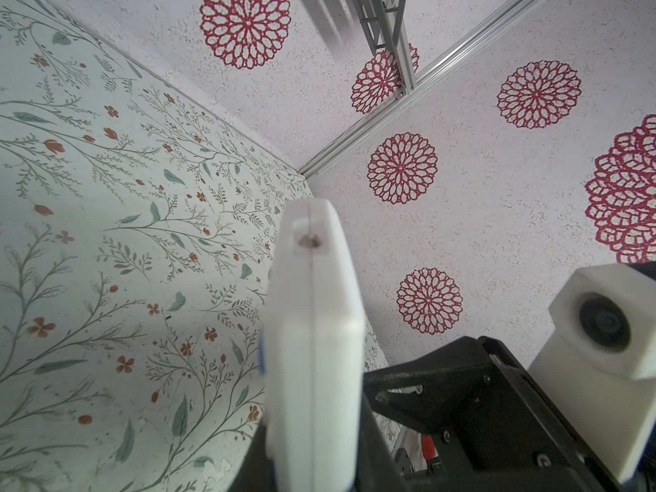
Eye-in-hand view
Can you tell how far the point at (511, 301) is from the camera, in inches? 27.4 inches
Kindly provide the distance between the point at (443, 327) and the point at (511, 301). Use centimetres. 17.3 centimetres
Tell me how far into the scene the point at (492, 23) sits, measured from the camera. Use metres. 0.733 metres
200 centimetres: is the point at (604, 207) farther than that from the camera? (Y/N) N
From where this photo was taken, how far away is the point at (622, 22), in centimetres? 63.1 centimetres
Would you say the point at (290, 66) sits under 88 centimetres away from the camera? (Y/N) Y
